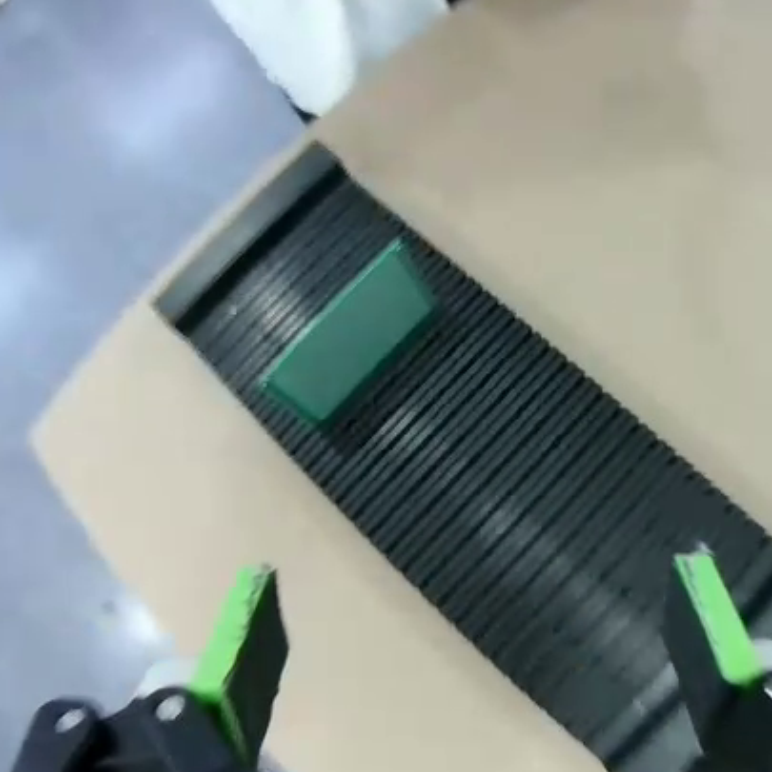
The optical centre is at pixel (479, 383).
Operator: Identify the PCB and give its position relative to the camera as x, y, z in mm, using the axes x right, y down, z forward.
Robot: [-82, -35, 429]
